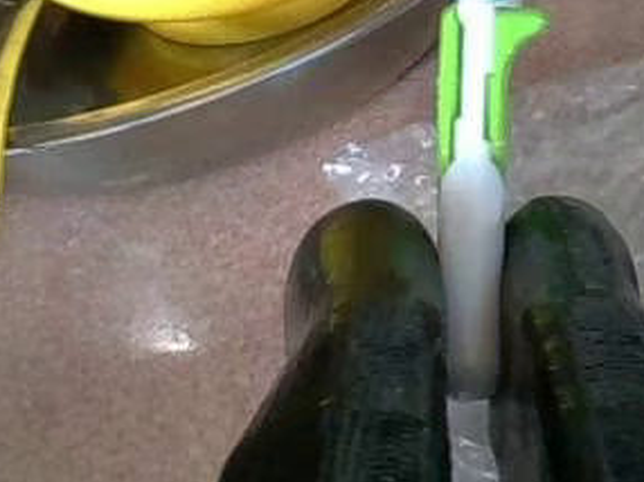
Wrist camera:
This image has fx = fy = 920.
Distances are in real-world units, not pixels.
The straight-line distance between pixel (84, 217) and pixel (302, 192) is 4.2 centimeters.
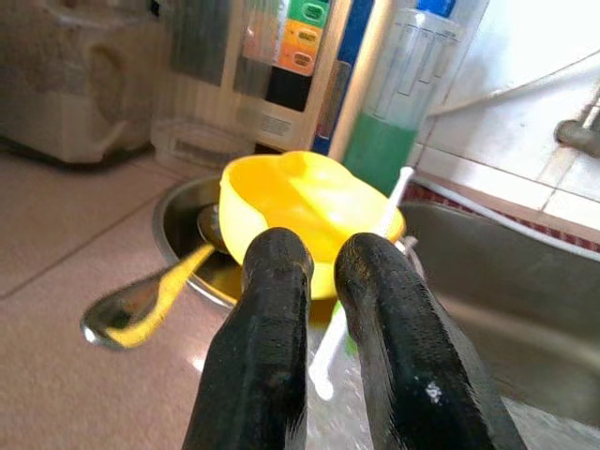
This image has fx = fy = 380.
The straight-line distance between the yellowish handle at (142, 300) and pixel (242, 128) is 23.4 centimeters.
